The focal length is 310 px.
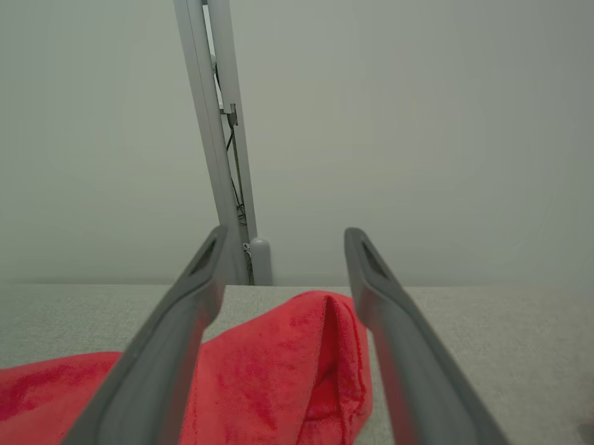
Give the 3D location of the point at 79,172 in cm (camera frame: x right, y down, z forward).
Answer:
(-40.7, -9.4, 54.9)

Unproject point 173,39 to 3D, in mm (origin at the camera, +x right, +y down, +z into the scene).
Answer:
(-186, -277, 444)

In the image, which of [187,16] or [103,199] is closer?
[187,16]

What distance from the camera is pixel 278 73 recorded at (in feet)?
1.53

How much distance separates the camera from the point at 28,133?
514 mm

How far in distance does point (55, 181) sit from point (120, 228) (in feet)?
0.47

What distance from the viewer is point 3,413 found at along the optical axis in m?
0.20

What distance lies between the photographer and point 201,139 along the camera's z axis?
516mm

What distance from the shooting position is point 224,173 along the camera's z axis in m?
0.55

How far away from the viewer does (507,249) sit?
585 mm

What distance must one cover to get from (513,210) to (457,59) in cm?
28.9

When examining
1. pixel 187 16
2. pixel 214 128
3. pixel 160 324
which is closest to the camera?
pixel 160 324

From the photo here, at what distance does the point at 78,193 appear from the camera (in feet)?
1.87

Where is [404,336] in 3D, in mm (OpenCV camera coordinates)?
(25, 26, 69)

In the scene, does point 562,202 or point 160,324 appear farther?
point 562,202

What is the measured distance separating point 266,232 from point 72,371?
0.41m

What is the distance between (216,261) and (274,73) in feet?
1.47

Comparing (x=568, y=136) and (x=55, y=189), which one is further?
(x=55, y=189)

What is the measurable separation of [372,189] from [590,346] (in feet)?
1.17

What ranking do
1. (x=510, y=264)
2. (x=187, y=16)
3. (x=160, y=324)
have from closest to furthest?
1. (x=160, y=324)
2. (x=187, y=16)
3. (x=510, y=264)

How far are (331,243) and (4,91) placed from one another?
636 mm

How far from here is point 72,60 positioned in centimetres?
45.5

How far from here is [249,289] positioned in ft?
1.20
